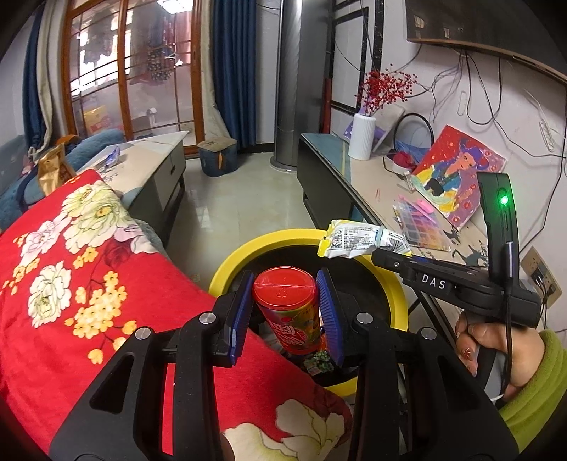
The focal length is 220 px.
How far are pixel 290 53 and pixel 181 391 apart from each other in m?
1.761

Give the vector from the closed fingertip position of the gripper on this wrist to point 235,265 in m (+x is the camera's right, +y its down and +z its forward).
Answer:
(-0.071, 0.023, 0.187)

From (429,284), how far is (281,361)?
0.133 meters

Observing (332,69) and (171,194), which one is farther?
(332,69)

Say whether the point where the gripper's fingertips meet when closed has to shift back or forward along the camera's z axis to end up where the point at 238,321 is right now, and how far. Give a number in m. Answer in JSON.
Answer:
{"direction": "back", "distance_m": 0.053}

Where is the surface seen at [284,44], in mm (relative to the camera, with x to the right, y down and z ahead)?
(6, -1338, 1201)

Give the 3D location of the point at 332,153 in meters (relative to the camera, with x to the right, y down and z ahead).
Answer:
(0.221, -0.328, 0.930)

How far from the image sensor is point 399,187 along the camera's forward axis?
0.715 metres

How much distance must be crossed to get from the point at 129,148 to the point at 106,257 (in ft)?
4.153

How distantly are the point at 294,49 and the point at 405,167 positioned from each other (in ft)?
3.890

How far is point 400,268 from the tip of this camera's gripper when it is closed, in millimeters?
113

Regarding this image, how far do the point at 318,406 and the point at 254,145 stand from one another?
2092 millimetres

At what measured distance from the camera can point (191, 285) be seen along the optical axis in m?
0.216

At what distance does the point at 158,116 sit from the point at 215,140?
2.850ft

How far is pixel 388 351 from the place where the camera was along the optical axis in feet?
0.181

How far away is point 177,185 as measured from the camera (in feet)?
4.086

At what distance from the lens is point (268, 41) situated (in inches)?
55.39

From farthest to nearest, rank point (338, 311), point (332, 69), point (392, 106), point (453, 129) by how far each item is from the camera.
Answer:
point (332, 69) > point (392, 106) > point (453, 129) > point (338, 311)

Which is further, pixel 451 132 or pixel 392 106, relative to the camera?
pixel 392 106

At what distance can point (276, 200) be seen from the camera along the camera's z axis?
1429 mm

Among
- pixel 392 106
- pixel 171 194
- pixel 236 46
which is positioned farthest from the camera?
pixel 236 46

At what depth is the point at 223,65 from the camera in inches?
53.58

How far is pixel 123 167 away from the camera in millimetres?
837

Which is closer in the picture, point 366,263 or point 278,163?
point 366,263

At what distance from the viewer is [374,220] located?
584 millimetres

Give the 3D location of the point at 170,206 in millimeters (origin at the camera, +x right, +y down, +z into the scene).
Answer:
(-651, -112, 1143)

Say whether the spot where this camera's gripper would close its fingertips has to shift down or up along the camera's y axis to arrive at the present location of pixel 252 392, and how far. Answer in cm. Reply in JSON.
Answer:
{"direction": "down", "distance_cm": 9.0}
